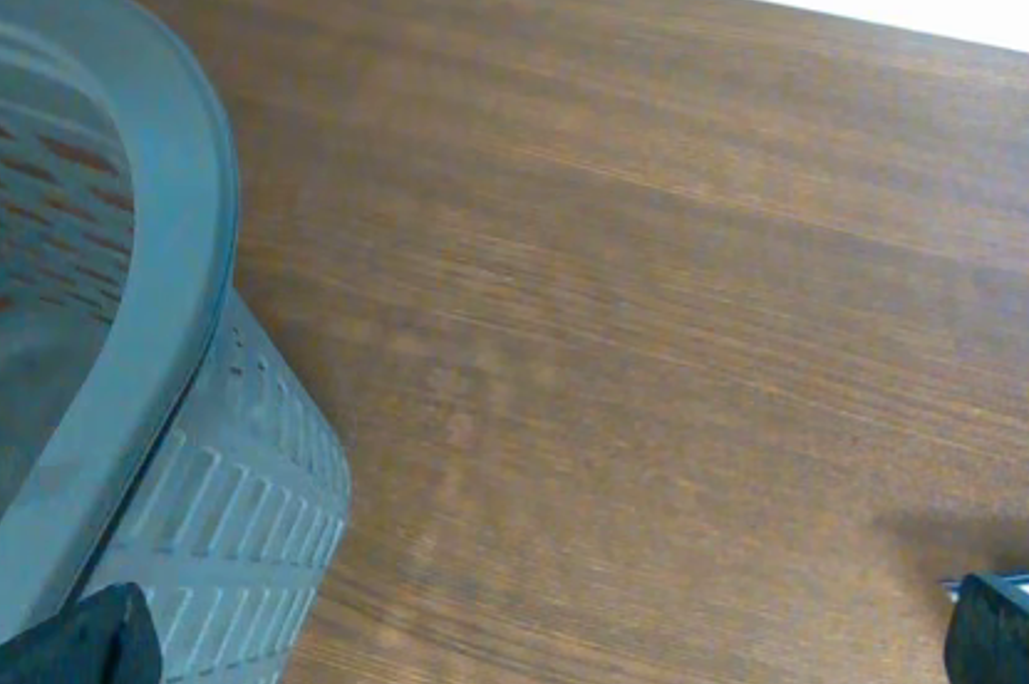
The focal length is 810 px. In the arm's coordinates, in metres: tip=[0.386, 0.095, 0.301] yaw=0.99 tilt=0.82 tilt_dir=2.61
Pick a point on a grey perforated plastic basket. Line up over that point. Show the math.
Grey perforated plastic basket: pixel (28, 382)
Where the gripper would land: (592, 641)
Offset right in the image ≈ -0.289 m
Offset up in the image ≈ 0.124 m
Image right, in the arm's axes = (cos(yaw), sin(yaw)) = (cos(0.99), sin(0.99)) = (0.549, 0.836)
Image up, in the arm's axes = (-sin(yaw), cos(yaw)) = (-0.836, 0.549)
Move = offset right · image right + offset up · image up = -0.289 · (0.549, 0.836) + 0.124 · (-0.836, 0.549) = (-0.262, -0.174) m
New position = tip + move = (0.386, 0.095) + (-0.262, -0.174) = (0.124, -0.079) m
Distance to move = √((-0.262)² + (-0.174)²) = 0.315 m
Lined up before the move (within 0.02 m)? 0.315 ≥ 0.02, so no
